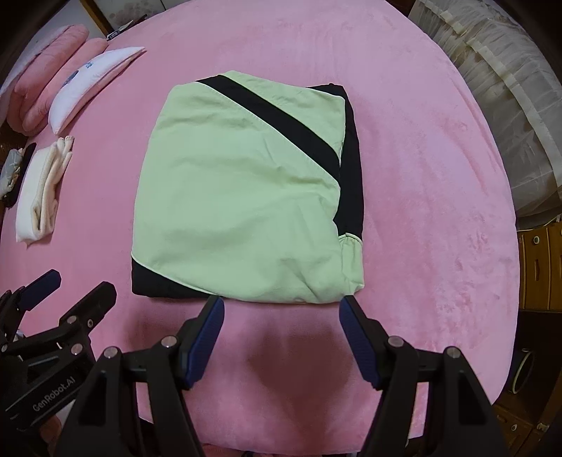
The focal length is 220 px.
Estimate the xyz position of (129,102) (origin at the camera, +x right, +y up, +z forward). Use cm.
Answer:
(-35.9, 32.6, 33.6)

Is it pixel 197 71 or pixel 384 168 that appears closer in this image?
pixel 384 168

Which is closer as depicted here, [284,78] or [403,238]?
[403,238]

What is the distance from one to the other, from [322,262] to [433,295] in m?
0.158

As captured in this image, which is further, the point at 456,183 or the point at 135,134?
the point at 135,134

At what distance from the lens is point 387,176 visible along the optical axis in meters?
0.233

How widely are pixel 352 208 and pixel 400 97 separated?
235 mm

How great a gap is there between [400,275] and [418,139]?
0.641 feet

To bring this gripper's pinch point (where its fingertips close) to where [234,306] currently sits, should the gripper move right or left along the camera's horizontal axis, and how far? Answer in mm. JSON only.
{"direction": "left", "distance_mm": 52}

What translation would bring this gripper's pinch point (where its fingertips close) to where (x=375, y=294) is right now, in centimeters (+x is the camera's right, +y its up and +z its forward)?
(10.4, -2.3, 8.8)

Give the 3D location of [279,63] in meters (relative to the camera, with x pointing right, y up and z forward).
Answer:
(-0.002, 0.319, 0.294)

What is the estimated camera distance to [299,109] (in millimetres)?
243

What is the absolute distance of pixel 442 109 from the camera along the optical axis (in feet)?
0.809

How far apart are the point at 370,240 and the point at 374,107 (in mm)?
202

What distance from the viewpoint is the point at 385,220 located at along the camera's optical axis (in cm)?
22.5

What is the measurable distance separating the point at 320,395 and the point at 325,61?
20.40 inches

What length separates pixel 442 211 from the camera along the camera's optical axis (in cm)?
22.1

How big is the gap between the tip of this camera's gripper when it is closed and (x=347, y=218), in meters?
0.126

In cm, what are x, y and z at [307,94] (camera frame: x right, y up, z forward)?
(3.7, 19.7, 24.2)

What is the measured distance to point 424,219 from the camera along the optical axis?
22.1 centimetres

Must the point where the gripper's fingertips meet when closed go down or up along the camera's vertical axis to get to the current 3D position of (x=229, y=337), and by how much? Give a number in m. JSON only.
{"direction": "down", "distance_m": 0.076}

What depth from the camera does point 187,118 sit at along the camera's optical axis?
248mm

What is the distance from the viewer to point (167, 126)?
0.820 feet

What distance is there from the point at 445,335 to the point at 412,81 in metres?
0.423

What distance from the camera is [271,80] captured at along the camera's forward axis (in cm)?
28.6
